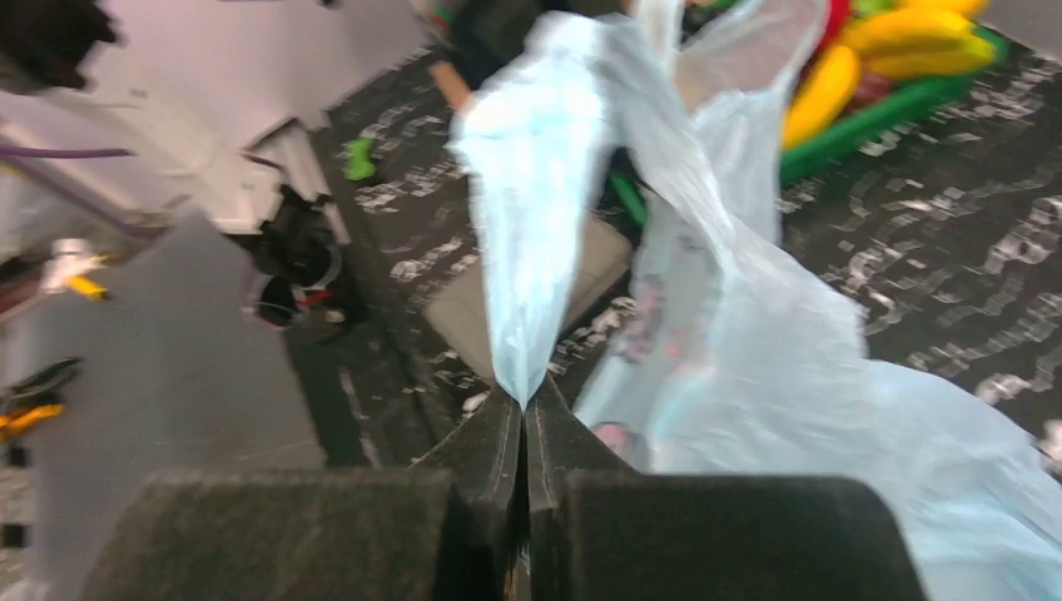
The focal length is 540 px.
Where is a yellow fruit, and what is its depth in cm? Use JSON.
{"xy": [828, 90], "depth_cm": 48.2}
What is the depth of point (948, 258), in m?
0.49
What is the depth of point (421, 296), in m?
0.66
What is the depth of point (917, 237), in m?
0.51
